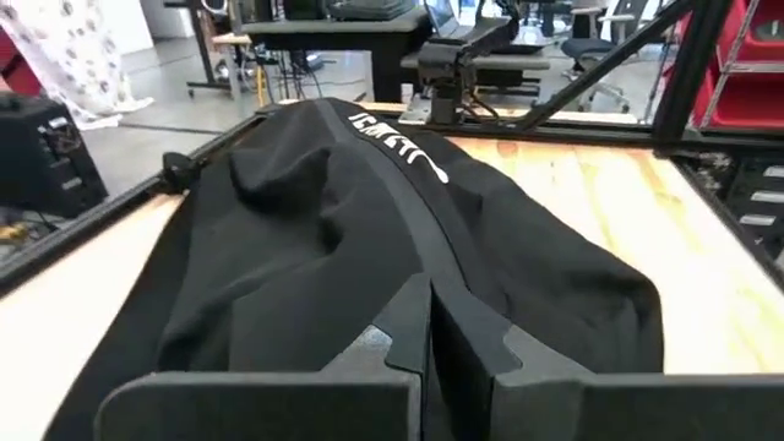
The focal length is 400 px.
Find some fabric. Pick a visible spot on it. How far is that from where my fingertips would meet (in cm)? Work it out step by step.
Where the fingertips would meet: pixel (432, 293), depth ≈ 11.0 cm
Fabric: pixel (58, 32), depth ≈ 322.1 cm
Ahead = object depth - fingertip depth = 322.1 - 11.0 = 311.1 cm
Right of the fingertips ≈ -277.3 cm
Down from the fingertips ≈ -158.9 cm
Distance = √(ahead² + right² + down²) = √(311.1² + (-277.3)² + (-158.9)²) = 446.0 cm
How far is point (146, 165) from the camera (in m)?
2.91
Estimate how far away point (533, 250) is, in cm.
29.0
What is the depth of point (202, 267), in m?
0.34
